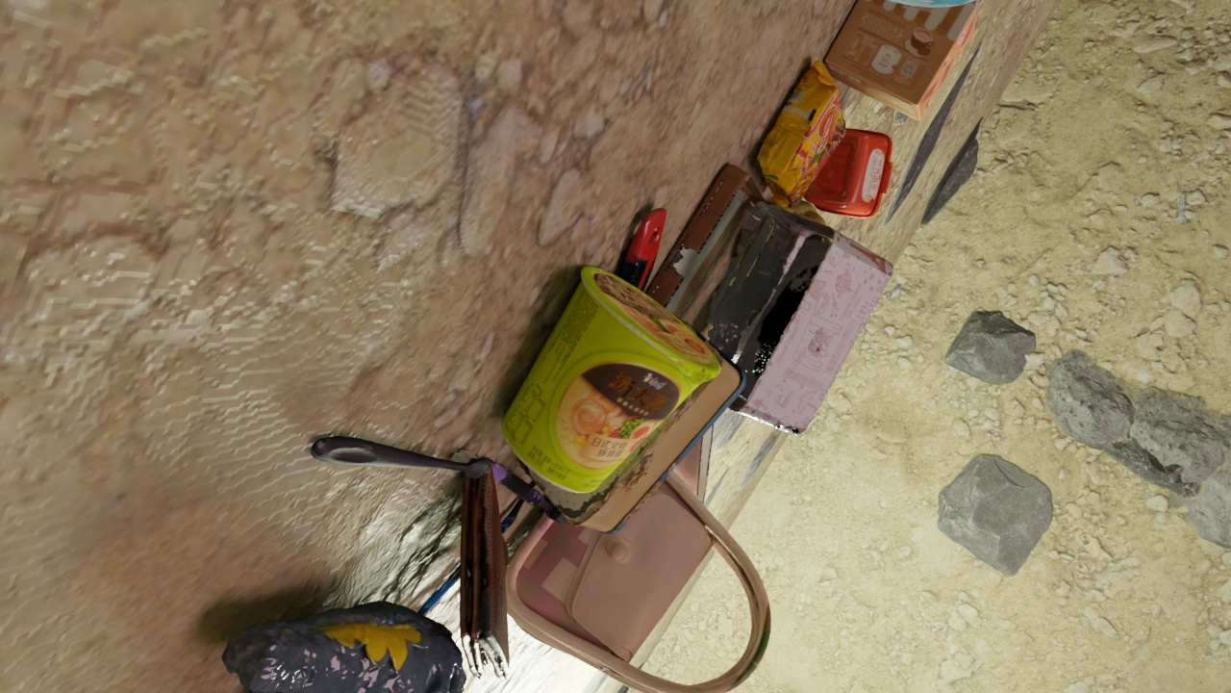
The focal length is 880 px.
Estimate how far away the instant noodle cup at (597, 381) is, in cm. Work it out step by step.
Edges: (660, 305), (537, 475)
Real size: about 14.0 cm
Apparent size = sqrt((660 - 537)^2 + (475 - 305)^2) = 210 px
Distance from the camera = focal length * real size / apparent size = 880 * 14.0 / 210 = 58.7 cm
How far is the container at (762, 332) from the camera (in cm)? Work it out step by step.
Edges: (805, 287), (738, 367)
Real size: about 11.0 cm
Apparent size = sqrt((805 - 738)^2 + (367 - 287)^2) = 104 px
Distance from the camera = focal length * real size / apparent size = 880 * 11.0 / 104 = 93.1 cm
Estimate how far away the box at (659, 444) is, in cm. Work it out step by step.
Edges: (537, 487), (740, 381)
Real size: about 17.5 cm
Apparent size = sqrt((740 - 537)^2 + (487 - 381)^2) = 229 px
Distance from the camera = focal length * real size / apparent size = 880 * 17.5 / 229 = 67.2 cm
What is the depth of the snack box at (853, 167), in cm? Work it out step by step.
Edges: (882, 133), (834, 213)
Real size: about 9.8 cm
Apparent size = sqrt((882 - 834)^2 + (213 - 133)^2) = 93 px
Distance from the camera = focal length * real size / apparent size = 880 * 9.8 / 93 = 92.7 cm
